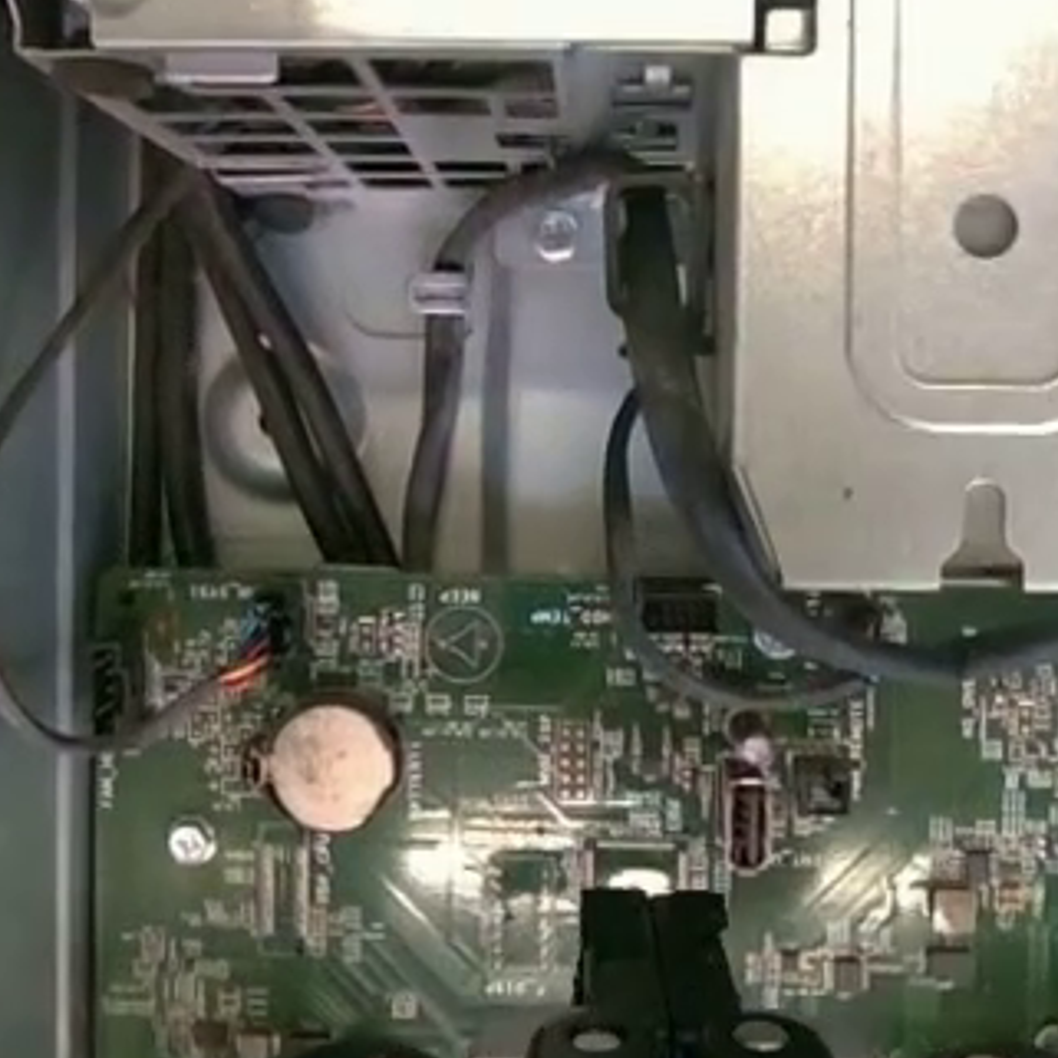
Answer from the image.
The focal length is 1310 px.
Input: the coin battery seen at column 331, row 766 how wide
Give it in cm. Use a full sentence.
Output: To grasp the coin battery seen at column 331, row 766, the gripper must open about 2.2 cm.
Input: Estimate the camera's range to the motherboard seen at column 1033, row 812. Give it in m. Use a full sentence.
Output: Along the camera's viewing axis, the motherboard seen at column 1033, row 812 is 0.210 m out.
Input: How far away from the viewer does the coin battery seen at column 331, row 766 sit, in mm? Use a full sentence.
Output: From the lens, the coin battery seen at column 331, row 766 is about 206 mm away.
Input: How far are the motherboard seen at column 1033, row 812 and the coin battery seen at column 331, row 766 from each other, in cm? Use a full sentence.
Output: The 3D distance between the motherboard seen at column 1033, row 812 and the coin battery seen at column 331, row 766 comes to 11.3 cm.
